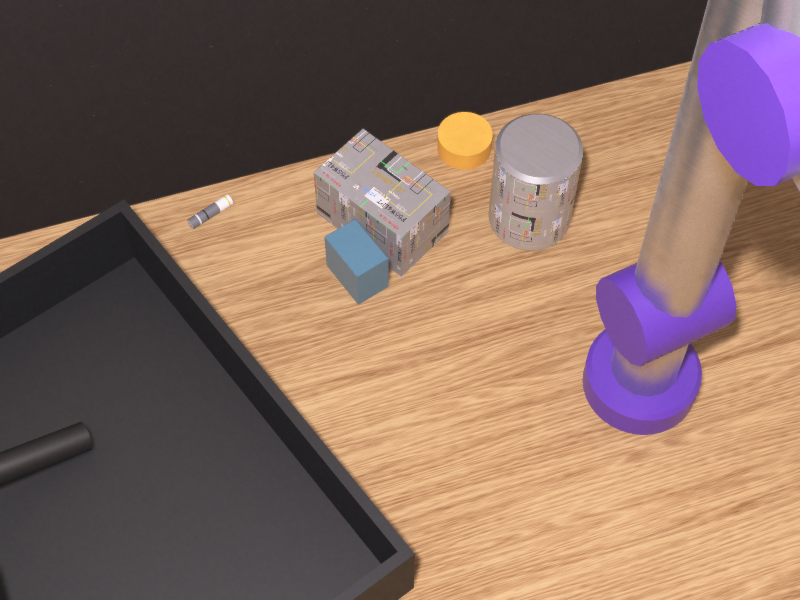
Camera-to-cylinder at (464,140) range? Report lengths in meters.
Around 1.31 metres.
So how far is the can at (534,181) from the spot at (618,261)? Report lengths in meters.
Around 0.14 metres.
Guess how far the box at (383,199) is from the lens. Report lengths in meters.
Around 1.23 metres.
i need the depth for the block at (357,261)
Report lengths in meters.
Around 1.21 metres.
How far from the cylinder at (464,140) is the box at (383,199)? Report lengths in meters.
Around 0.13 metres.
